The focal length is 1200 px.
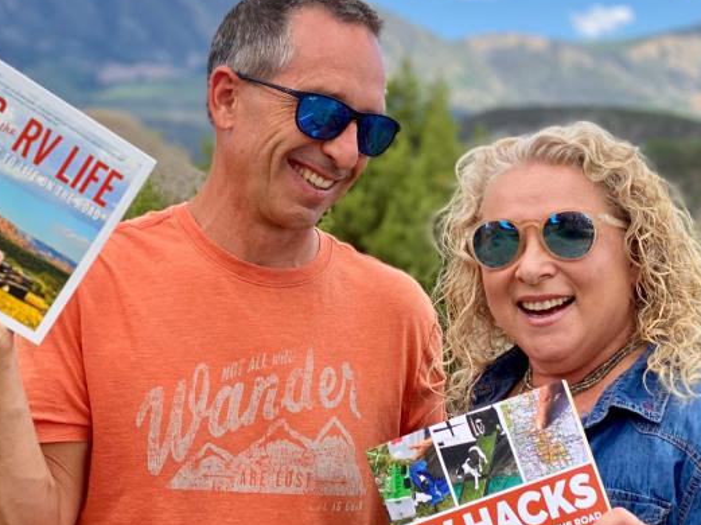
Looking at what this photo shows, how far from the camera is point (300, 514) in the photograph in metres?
2.16

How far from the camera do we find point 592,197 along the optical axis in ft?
6.73

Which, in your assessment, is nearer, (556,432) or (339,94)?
(556,432)

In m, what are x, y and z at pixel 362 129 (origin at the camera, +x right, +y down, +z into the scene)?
(0.02, -0.25, 2.25)

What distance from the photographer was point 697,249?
212 cm

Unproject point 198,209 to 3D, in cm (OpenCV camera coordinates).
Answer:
(-30, -10, 235)

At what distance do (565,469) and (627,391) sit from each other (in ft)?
0.74

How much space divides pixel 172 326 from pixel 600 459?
0.80 m

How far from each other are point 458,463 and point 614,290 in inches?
16.8

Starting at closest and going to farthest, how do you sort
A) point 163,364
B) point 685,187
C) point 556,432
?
point 556,432 < point 163,364 < point 685,187

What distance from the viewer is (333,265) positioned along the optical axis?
2.35m

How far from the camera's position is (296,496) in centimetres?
216

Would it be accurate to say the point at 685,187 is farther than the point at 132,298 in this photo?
Yes

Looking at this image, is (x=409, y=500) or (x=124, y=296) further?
(x=124, y=296)

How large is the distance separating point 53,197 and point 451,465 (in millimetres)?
734

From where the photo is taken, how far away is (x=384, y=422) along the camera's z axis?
7.49 feet

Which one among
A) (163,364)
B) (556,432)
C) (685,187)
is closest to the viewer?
(556,432)

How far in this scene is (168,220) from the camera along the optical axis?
235 centimetres

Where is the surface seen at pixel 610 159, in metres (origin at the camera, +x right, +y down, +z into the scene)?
(0.45, -0.18, 2.07)

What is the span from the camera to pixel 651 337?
79.0 inches

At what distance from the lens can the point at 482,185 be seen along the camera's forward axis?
220cm

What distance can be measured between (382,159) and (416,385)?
4259 mm

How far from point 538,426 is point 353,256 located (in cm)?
72
